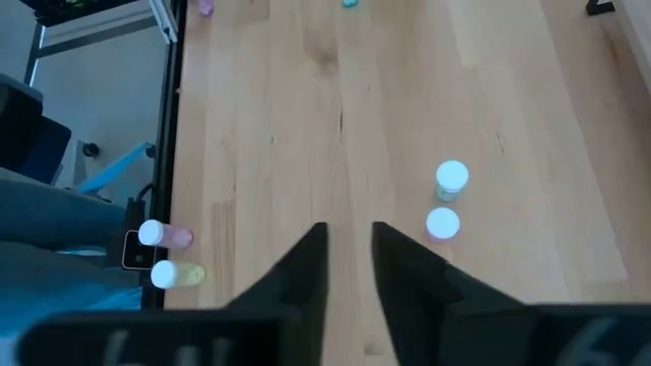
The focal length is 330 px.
Operator: Is the gap between the camera and the point at [609, 133] smaller than 20 cm? True or false?
Robot: False
Operator: Is the gap between the camera and the point at [330, 54] smaller than 33 cm? True or false?
Robot: False
Operator: Is the gap between the camera and the point at [140, 332] smaller than 1 cm? True or false?
Robot: False
Operator: Is the gap between the camera and the point at [444, 189] smaller than 50 cm? True or false?
Robot: True
Operator: Is the gap between the camera and the point at [143, 296] smaller than 90 cm? True or false?
Robot: True
Operator: Is the gap between the camera and the point at [93, 164] smaller than 200 cm? True or false?
Robot: True
Operator: Measure the straight-line distance from the point at [387, 272] to the point at [143, 296].
Robot: 39.9 cm
Operator: please estimate depth for the point at [387, 272]
Robot: 9.6 cm
